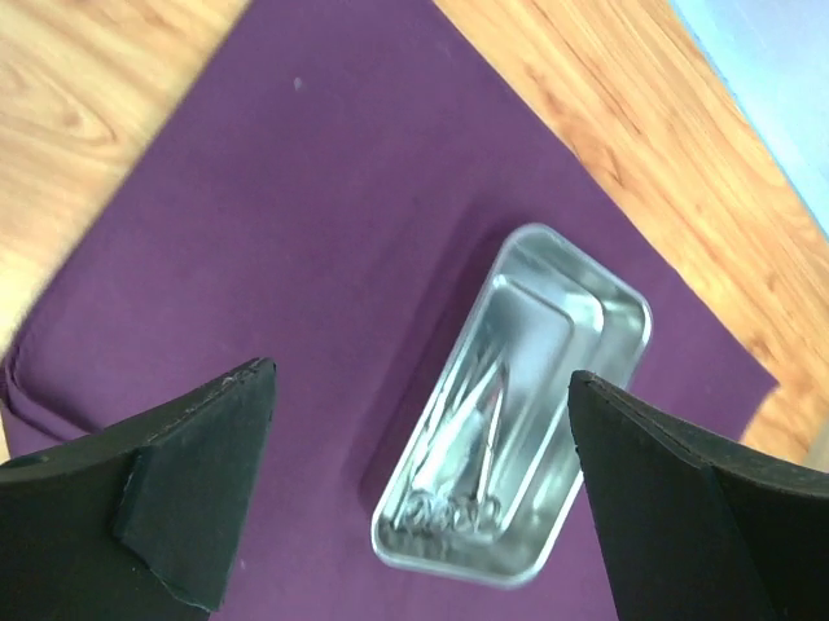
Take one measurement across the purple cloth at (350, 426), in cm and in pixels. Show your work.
Actual span ≈ 38.8 cm
Opposite edges: (228, 596), (557, 139)
Apparent span = √((557 - 228)² + (596 - 139)²) = 563 px
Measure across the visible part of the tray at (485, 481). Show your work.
Actual span ≈ 24.1 cm
Opposite edges: (441, 575), (593, 260)
Apparent span = √((593 - 441)² + (575 - 260)²) = 350 px
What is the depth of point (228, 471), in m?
0.12
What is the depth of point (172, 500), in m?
0.09
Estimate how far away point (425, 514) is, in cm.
37.4
